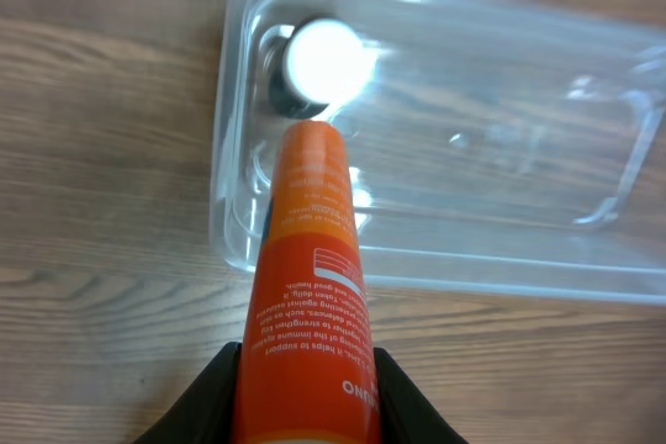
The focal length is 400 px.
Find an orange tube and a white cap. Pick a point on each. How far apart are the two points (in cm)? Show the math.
Orange tube: at (306, 386), depth ≈ 6.8 cm
White cap: at (328, 67), depth ≈ 14.6 cm
Offset across the image ≈ 8.5 cm
Depth offset = 14.6 − 6.8 = 7.8 cm
Total distance = √(offset across the image² + depth offset²) = √(8.5² + 7.8²) = 11.5 cm
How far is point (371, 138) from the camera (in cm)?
27.6
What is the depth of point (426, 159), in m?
0.286
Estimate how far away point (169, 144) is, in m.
0.262
